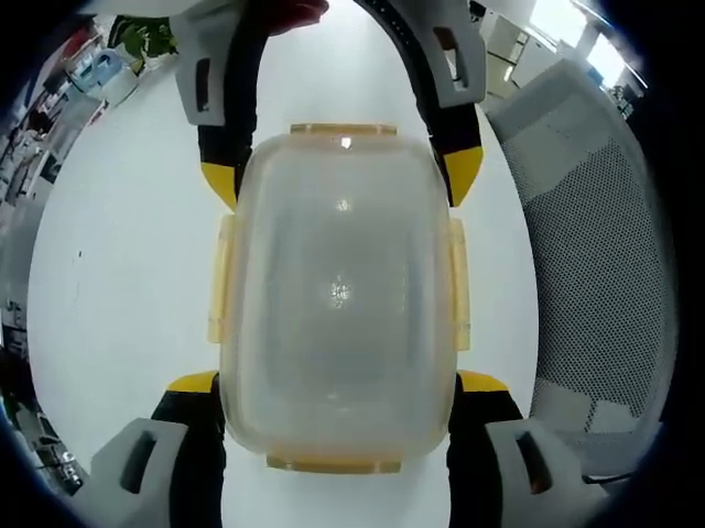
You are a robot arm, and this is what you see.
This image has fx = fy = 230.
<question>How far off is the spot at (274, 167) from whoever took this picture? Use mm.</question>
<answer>Approx. 147 mm</answer>
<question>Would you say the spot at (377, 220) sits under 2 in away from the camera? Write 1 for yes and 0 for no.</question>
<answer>0</answer>
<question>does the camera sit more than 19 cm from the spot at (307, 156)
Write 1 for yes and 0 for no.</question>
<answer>0</answer>
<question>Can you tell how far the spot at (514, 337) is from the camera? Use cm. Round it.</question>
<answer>Approx. 16 cm</answer>
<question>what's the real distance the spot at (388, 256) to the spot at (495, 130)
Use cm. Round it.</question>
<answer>Approx. 26 cm</answer>
